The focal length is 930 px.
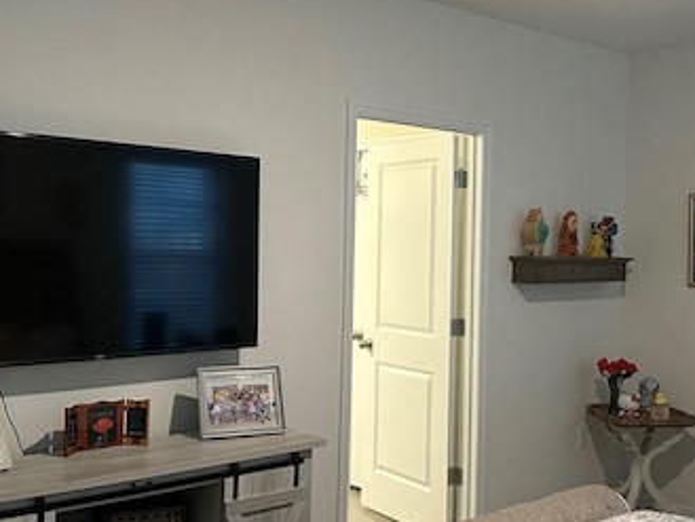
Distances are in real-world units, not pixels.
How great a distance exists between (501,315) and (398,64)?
136cm

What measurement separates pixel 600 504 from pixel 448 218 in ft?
6.60

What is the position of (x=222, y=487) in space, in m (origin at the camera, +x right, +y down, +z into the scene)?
(-0.40, 0.73, 3.06)

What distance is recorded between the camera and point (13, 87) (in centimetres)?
302

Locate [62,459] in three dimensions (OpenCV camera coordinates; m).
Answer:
(-0.87, 0.61, 2.95)

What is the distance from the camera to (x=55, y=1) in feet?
10.2

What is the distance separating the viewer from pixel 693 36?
471cm

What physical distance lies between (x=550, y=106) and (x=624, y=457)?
2020 mm

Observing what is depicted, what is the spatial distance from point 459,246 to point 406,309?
0.54m

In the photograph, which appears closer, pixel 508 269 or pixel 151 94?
pixel 151 94

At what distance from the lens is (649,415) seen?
4641 millimetres

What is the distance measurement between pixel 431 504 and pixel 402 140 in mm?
1907

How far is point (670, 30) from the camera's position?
15.1 ft

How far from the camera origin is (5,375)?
299 centimetres

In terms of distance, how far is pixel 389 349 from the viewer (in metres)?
5.13

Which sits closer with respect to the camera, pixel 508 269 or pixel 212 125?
pixel 212 125

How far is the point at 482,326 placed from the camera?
4.51 meters

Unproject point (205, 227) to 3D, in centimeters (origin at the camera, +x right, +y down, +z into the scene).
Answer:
(-50, -12, 336)

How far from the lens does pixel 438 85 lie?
4.24 meters

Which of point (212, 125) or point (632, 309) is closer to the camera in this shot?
point (212, 125)

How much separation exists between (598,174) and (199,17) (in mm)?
2572
